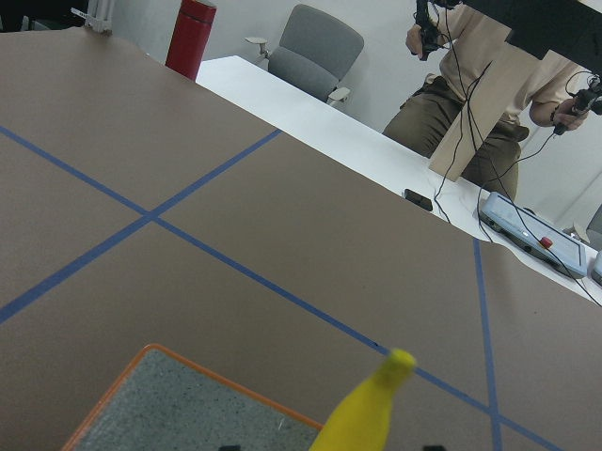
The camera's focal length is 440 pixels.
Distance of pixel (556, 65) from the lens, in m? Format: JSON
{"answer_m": 1.531}

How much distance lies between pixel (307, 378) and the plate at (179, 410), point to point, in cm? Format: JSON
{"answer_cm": 11.5}

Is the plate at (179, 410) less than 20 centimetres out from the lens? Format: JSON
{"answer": false}

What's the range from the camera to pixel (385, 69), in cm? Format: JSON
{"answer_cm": 244.9}

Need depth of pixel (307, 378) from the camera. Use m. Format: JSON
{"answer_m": 0.377}

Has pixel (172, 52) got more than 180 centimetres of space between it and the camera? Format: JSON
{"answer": false}

